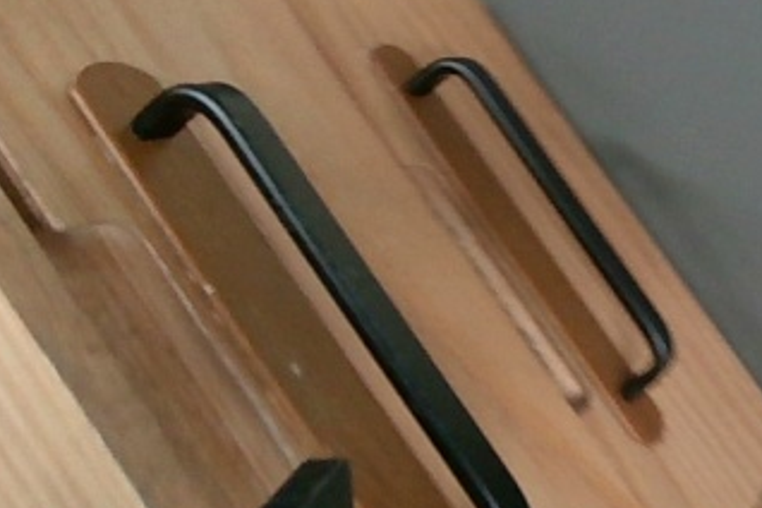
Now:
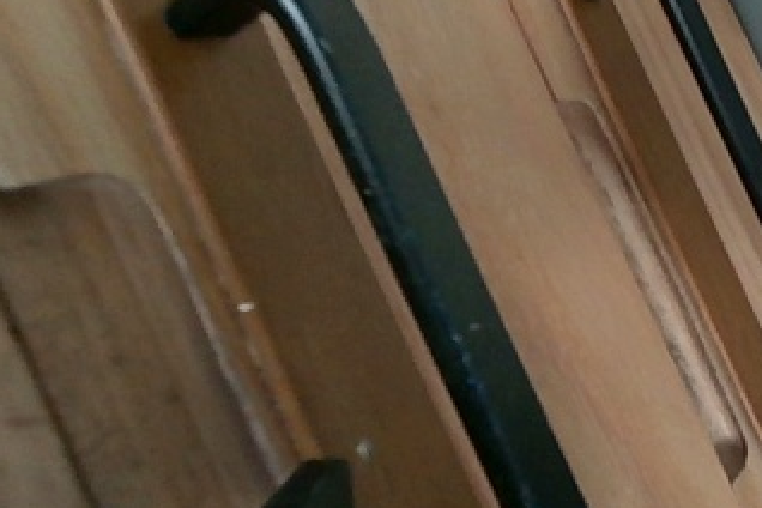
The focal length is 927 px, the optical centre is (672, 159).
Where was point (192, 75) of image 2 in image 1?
[153, 161]
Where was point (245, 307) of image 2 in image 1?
[209, 291]
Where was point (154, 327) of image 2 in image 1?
[155, 304]
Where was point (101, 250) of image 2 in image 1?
[117, 262]
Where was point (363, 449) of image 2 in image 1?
[295, 368]
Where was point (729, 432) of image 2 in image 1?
[577, 387]
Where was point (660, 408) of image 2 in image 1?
[511, 364]
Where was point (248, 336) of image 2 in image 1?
[213, 308]
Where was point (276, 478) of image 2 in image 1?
[243, 388]
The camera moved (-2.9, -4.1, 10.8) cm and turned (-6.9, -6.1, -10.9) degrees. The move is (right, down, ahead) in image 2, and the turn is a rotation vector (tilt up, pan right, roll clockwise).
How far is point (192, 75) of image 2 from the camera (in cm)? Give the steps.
In image 1: (153, 161)
Lens distortion: small
Without the rotation = (153, 161) rotated by (6.9, 6.1, 10.9) degrees = (289, -34)
Disparity in y = -34 − 75 = -109 px
Pixels from centre = -34 − 159 = -193 px
Depth = (focal length × move down − pixels from centre × move ahead) ÷ disparity = (927 × (-4.1) − (-193) × 10.8) ÷ (-109) = (-3800.7 − (-2084.4)) ÷ (-109) = -1716.3 ÷ (-109) = 15.7 cm
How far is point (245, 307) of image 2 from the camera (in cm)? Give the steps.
In image 1: (209, 291)
Lens distortion: small
Without the rotation = (209, 291) rotated by (6.9, 6.1, 10.9) degrees = (323, 100)
Disparity in y = 100 − 307 = -207 px
Pixels from centre = 100 − 159 = -59 px
Depth = (focal length × move down − pixels from centre × move ahead) ÷ disparity = (927 × (-4.1) − (-59) × 10.8) ÷ (-207) = (-3800.7 − (-637.2)) ÷ (-207) = -3163.5 ÷ (-207) = 15.3 cm
